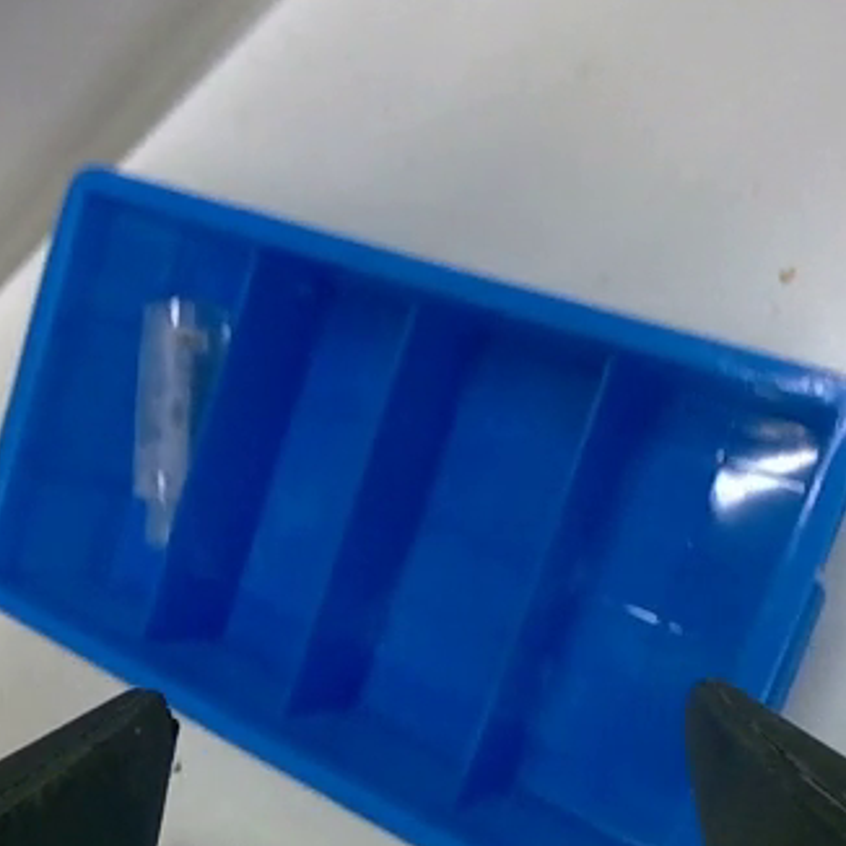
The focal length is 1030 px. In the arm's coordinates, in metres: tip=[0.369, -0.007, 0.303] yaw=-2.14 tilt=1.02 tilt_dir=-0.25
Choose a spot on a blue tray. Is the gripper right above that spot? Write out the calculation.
Blue tray: at (489, 512)
Spot straight below the gripper: (776, 665)
Gap right in the picture ≈ -0.115 m
Gap up in the picture ≈ 0.065 m
Picture right, in the arm's axes = (cos(yaw), sin(yaw)) = (cos(-2.14), sin(-2.14)) = (-0.539, -0.842)
Picture up, in the arm's axes = (-sin(yaw), cos(yaw)) = (0.842, -0.539)
Move = gap right × picture right + gap up × picture up = -0.115 × (-0.539, -0.842) + 0.065 × (0.842, -0.539) = (0.117, 0.062) m
Target = tip + move = (0.369, -0.007) + (0.117, 0.062) = (0.486, 0.055) m
Distance to move = √(0.117² + 0.062²) = 0.132 m
Lined up (within 0.02 m)? 0.132 ≥ 0.02, so no
